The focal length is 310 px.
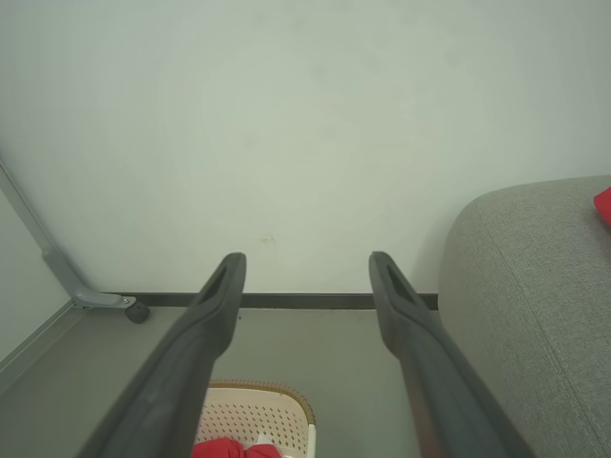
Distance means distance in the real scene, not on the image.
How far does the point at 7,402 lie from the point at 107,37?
84.4 centimetres

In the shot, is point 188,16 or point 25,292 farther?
point 25,292

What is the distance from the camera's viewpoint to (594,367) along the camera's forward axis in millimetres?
204

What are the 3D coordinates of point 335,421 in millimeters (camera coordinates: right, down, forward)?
(54, 346, 533)

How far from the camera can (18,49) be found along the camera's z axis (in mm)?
620

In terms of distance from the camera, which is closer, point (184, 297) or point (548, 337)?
point (548, 337)

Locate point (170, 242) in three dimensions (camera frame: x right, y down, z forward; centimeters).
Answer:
(-33.3, 3.2, 78.4)

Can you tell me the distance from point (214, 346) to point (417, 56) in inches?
20.70

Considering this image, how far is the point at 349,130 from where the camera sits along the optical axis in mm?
557

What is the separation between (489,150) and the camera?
515 mm

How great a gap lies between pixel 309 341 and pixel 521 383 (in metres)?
0.506

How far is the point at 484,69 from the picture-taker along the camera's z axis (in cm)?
46.4

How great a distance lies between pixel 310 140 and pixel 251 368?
1.608 feet

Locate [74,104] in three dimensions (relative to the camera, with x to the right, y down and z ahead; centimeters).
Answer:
(-46.4, -25.2, 65.4)

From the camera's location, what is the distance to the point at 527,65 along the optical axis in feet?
1.464

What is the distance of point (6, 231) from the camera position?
772mm

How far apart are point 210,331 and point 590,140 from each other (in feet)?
2.074

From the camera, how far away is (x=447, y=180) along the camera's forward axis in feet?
1.826

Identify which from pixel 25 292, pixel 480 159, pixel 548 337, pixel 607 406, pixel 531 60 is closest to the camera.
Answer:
pixel 607 406

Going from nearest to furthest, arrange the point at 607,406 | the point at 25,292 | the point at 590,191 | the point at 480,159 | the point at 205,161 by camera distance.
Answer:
the point at 607,406
the point at 590,191
the point at 480,159
the point at 205,161
the point at 25,292

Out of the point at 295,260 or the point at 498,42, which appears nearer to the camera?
the point at 498,42

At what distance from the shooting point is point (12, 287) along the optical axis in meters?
0.771

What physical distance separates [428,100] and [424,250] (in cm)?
28.8
